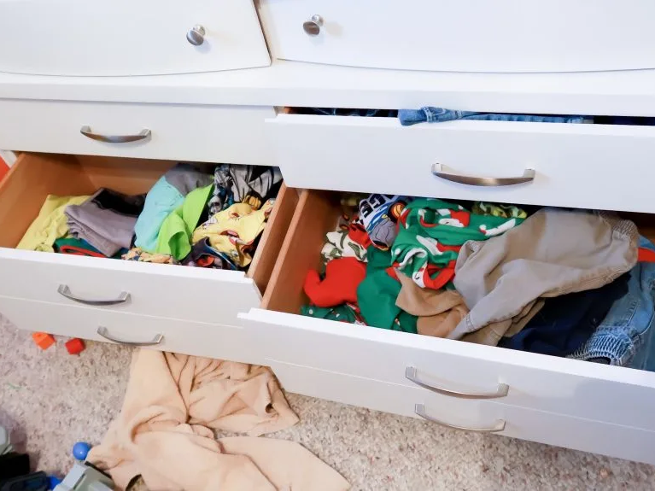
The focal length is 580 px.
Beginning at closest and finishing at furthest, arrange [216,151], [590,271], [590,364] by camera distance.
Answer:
1. [590,364]
2. [590,271]
3. [216,151]

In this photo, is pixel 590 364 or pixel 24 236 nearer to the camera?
pixel 590 364

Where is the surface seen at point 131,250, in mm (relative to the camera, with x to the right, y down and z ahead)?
(-348, 9, 1043)

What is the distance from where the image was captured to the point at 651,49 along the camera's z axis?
65cm

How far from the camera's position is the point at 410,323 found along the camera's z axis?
0.91m

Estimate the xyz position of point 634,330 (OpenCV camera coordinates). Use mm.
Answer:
(411, 113, 777)

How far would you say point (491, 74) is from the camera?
0.72 metres

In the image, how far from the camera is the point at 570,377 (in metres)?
0.67

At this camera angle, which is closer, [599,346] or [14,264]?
[599,346]

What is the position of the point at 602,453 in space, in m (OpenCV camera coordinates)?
(0.39, 0.30, 0.82)

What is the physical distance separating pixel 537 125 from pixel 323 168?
29 centimetres

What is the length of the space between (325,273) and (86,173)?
2.08ft

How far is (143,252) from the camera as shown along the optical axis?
1.03 metres

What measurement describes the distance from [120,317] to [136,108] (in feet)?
1.21

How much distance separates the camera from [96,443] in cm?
112

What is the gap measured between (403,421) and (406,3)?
698 millimetres

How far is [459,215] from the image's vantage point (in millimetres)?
896

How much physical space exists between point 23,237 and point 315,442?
2.24 feet

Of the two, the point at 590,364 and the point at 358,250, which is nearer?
the point at 590,364

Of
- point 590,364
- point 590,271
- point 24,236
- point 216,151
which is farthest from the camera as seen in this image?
point 24,236

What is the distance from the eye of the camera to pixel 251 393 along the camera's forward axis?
3.57 feet

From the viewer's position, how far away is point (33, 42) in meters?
0.86

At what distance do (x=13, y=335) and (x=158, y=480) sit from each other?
54cm
